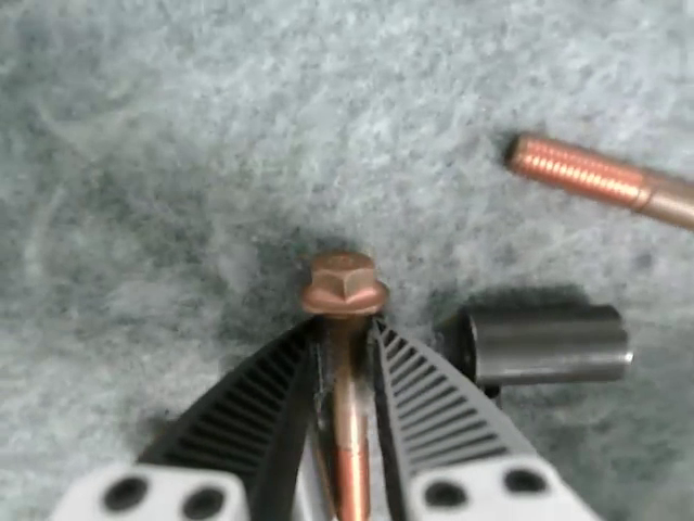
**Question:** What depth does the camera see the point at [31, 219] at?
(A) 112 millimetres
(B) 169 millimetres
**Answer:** (A)

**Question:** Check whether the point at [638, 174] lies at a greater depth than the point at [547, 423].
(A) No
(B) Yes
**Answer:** (A)

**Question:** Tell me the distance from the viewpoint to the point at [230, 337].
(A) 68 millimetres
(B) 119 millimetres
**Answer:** (B)

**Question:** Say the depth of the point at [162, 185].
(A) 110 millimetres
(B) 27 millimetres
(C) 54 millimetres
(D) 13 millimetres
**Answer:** (A)

